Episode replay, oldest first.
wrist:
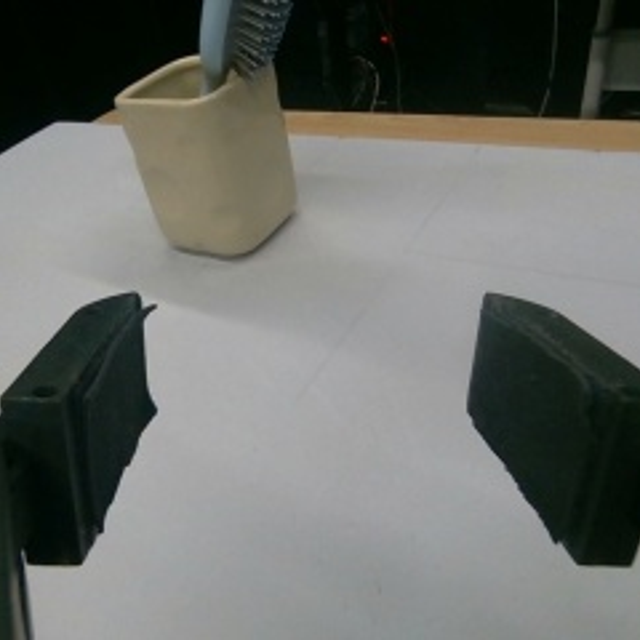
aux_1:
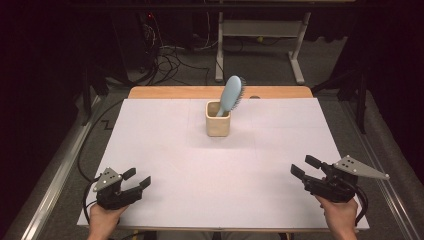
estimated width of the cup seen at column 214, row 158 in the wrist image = 9.6 centimeters
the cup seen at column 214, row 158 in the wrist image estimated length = 13.9 centimeters
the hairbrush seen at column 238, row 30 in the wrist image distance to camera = 30.7 centimeters
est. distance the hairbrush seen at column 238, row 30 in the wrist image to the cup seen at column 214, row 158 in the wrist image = 6.8 centimeters
